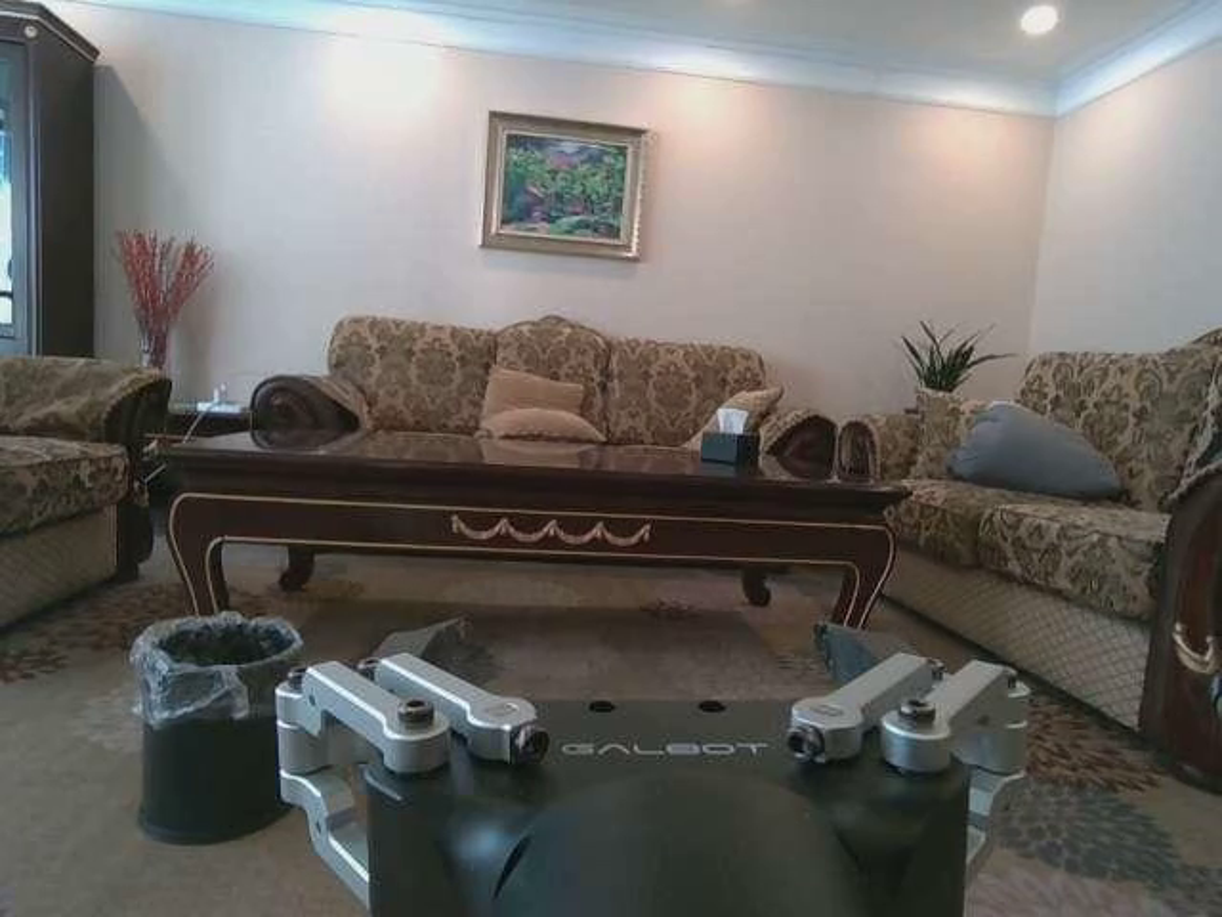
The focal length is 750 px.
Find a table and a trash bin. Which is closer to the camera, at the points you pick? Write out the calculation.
Table: at (537, 511), depth ≈ 171.9 cm
Trash bin: at (212, 719), depth ≈ 104.8 cm
Depths: 104.8 < 171.9
Answer: trash bin
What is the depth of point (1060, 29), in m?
3.567
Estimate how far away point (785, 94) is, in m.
3.841
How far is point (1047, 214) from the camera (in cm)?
402.6
